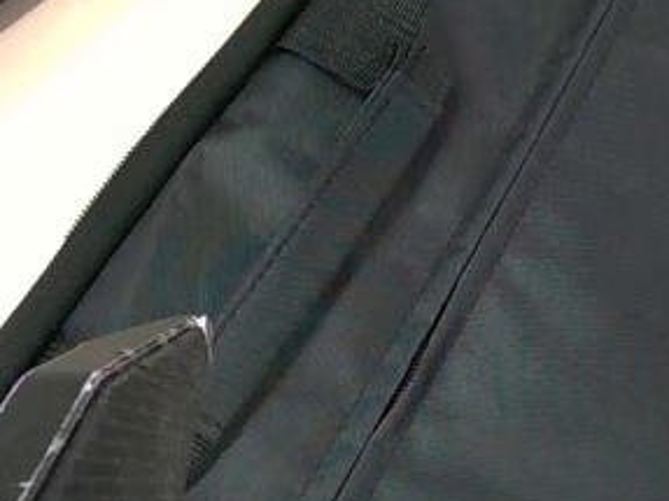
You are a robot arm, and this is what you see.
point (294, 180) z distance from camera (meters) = 0.260
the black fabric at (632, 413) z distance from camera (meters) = 0.240
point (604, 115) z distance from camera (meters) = 0.278
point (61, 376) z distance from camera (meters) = 0.079
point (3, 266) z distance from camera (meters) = 0.280
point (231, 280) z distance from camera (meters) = 0.248
